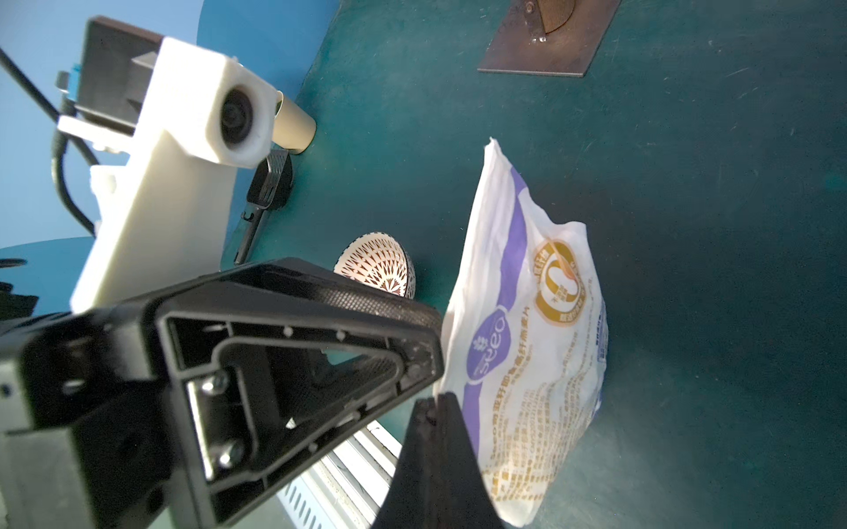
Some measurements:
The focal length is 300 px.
(1) What's the depth to the breakfast bowl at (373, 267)? I need it in inches.
Solution: 14.4
(2) What lateral offset separates the breakfast bowl from the gripper's fingertips? I need it in inches. Use signs: + is right.
Solution: -2.5
